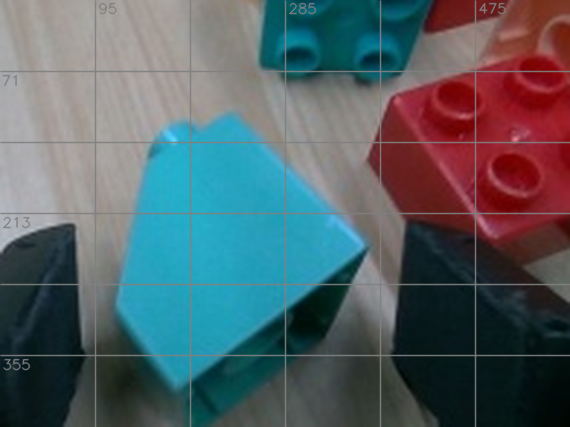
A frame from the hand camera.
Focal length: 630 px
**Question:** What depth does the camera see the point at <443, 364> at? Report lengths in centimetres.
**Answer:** 8.2

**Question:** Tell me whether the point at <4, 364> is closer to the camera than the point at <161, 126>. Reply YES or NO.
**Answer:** YES

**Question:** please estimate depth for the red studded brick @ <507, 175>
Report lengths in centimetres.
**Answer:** 10.9

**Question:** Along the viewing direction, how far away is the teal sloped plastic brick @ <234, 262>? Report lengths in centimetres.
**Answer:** 8.0

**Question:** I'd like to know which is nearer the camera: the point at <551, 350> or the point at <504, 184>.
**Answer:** point at <551, 350>

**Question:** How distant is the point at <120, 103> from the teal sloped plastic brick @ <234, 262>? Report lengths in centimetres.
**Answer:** 6.5

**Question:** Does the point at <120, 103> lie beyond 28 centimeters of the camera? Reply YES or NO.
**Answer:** NO

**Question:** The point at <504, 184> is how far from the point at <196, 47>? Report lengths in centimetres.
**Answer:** 7.2

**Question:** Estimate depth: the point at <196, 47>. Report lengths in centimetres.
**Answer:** 14.1

